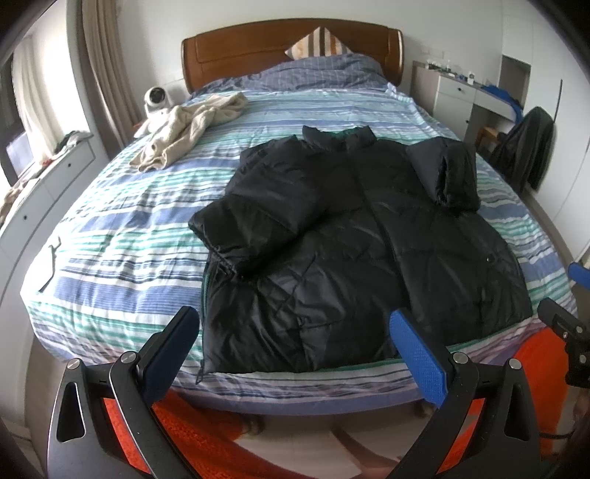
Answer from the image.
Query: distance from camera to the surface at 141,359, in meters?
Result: About 0.066 m from the camera.
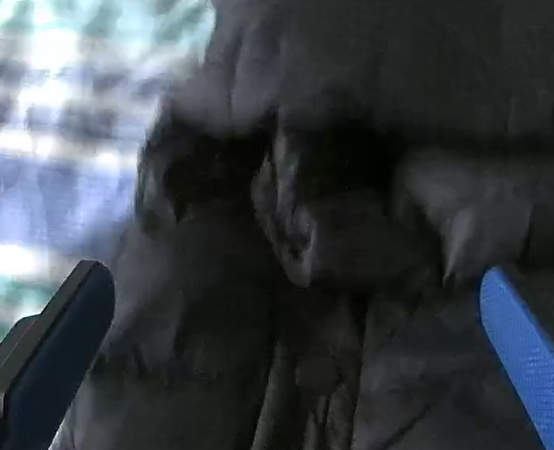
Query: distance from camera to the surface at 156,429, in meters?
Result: About 0.145 m from the camera.
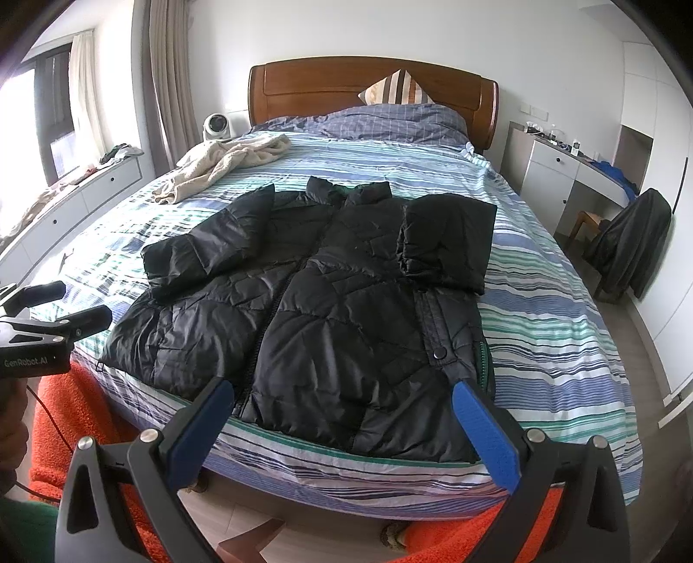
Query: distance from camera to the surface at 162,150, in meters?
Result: About 1.650 m from the camera.
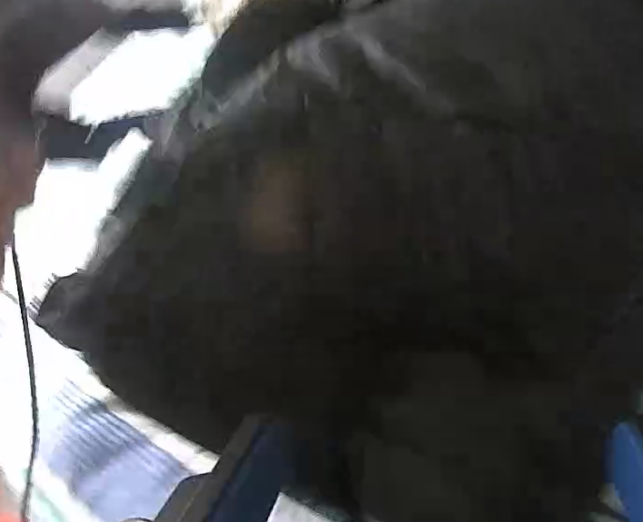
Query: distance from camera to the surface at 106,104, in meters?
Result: About 0.772 m from the camera.
